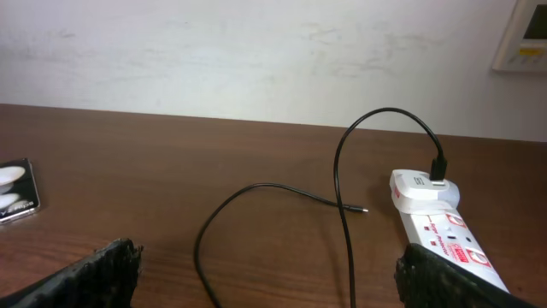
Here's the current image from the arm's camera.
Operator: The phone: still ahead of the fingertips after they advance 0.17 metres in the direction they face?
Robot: Yes.
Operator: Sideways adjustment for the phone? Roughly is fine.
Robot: Left by 0.34 metres.
